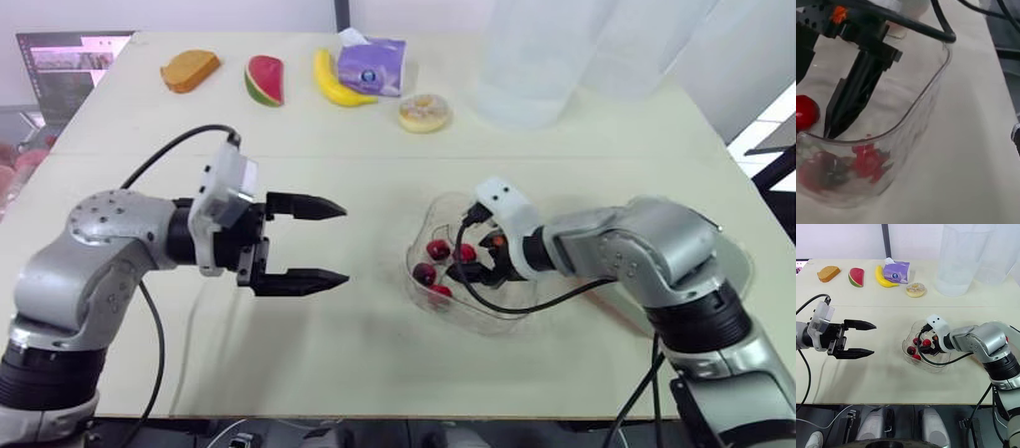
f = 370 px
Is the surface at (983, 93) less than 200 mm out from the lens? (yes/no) no
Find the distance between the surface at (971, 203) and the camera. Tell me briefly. Depth: 271 mm.
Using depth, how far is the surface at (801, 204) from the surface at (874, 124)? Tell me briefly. Just about 96 mm.
